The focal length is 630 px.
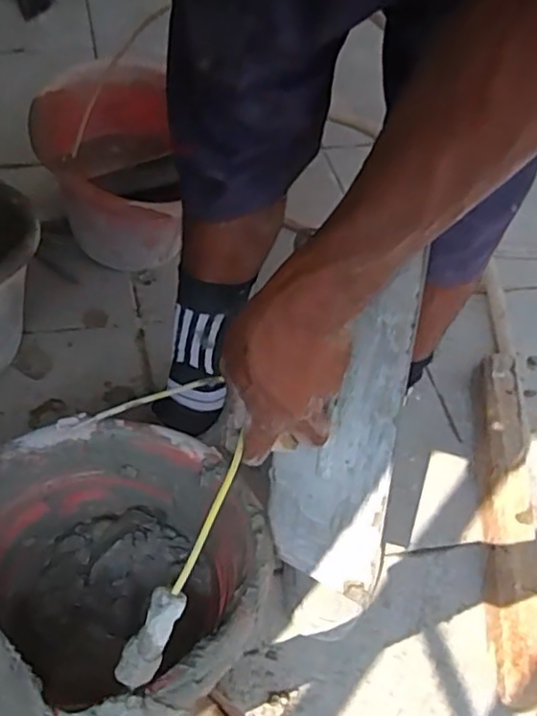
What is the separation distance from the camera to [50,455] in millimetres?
578

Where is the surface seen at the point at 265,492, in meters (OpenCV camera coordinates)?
(-0.007, 0.123, 0.563)

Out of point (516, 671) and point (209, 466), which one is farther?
point (516, 671)

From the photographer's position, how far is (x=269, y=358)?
1.256 feet

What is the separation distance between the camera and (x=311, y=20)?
1.597ft

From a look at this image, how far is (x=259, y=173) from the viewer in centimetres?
58.5

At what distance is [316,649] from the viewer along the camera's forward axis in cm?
66.5

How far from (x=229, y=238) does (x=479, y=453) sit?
421 millimetres

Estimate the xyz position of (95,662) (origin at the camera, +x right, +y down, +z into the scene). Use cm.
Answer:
(-17.1, 30.1, 57.3)

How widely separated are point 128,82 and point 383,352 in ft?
2.257

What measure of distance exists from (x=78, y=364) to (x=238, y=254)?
0.333 metres

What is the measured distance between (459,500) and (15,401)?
1.912 ft

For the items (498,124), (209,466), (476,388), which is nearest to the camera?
(498,124)

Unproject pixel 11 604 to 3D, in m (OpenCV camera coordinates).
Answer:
(-0.262, 0.252, 0.587)

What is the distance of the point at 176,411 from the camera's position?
72.1 centimetres

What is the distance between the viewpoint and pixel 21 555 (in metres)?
0.613

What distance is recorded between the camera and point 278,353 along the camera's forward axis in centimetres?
38.2

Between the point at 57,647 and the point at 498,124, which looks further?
the point at 57,647

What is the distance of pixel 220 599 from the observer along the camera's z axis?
55.5 centimetres

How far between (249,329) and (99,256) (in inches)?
24.25

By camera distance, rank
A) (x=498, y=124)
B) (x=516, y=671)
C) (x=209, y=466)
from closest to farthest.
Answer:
(x=498, y=124) < (x=209, y=466) < (x=516, y=671)

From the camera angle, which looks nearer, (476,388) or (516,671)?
(516,671)

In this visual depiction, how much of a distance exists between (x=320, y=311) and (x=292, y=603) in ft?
1.344
